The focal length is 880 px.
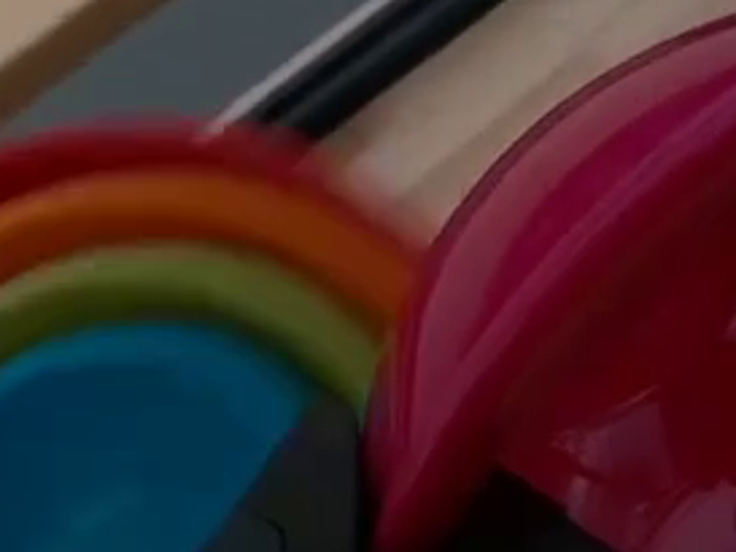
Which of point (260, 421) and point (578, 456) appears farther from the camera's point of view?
point (260, 421)

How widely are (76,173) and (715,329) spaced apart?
0.597 ft

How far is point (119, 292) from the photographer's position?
0.830ft

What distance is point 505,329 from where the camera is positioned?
0.250 ft

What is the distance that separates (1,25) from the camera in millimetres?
369

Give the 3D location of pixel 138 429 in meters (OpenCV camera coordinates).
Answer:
(-0.069, 0.046, 0.259)

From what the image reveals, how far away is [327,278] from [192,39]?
202 mm

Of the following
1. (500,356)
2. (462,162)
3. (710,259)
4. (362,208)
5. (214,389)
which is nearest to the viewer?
(500,356)

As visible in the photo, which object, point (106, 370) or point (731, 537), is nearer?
point (731, 537)

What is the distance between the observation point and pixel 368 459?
88 mm

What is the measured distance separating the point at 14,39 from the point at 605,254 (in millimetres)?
350

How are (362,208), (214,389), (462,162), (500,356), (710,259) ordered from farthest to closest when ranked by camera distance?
(462,162)
(214,389)
(362,208)
(710,259)
(500,356)

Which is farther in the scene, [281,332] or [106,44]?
[106,44]

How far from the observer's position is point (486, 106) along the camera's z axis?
34.6 centimetres

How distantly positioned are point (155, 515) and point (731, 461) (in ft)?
0.577

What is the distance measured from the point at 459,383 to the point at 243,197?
0.170 meters

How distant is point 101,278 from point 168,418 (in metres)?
0.046

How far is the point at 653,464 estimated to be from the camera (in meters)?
0.141

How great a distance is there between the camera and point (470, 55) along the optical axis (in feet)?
1.172

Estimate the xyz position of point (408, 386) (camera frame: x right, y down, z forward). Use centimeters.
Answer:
(0.4, 1.1, 8.5)

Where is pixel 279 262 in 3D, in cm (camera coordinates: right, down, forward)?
(-2.5, -0.4, 23.9)

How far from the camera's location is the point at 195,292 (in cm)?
24.7

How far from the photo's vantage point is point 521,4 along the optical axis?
1.183ft
